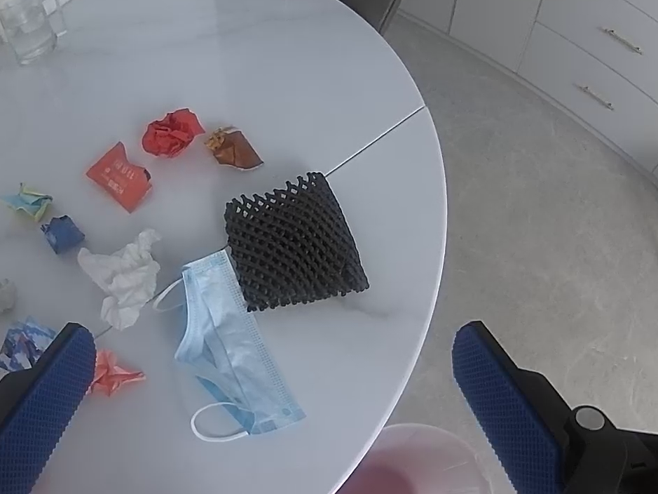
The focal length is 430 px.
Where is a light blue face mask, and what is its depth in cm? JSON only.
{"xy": [221, 346], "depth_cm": 35.8}
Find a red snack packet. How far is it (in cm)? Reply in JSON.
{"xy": [127, 182], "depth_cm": 45.2}
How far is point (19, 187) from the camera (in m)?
0.48
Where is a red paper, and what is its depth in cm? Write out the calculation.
Pixel: (167, 137)
Edge pixels: (145, 151), (196, 117)
Size in the image = sqrt((196 - 145)**2 + (151 - 117)**2) = 61 px
Actual size ~ 7.0 cm
Depth = focal length * actual size / size in the image = 430 * 7.0 / 61 = 49.3 cm
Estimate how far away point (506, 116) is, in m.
1.57
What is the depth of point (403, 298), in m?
0.38
